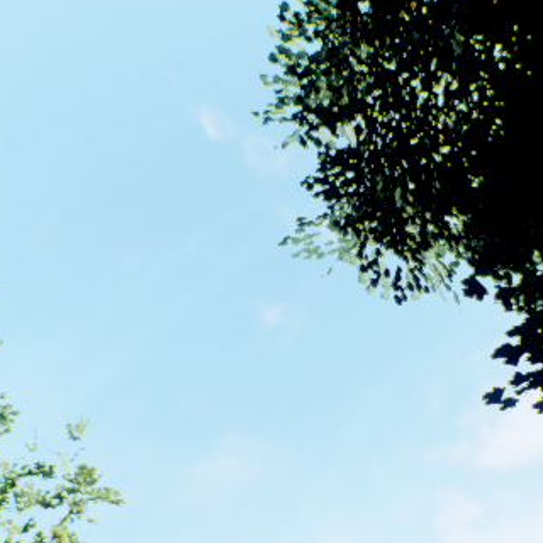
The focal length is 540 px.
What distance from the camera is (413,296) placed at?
1830 cm

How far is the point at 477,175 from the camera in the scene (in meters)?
14.1

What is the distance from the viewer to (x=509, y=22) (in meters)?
13.4

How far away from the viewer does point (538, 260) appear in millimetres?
14395

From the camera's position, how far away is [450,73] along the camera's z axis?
51.0 feet

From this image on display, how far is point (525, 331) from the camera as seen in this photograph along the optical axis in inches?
477

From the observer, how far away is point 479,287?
36.9 ft

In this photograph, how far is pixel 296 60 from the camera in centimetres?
1913
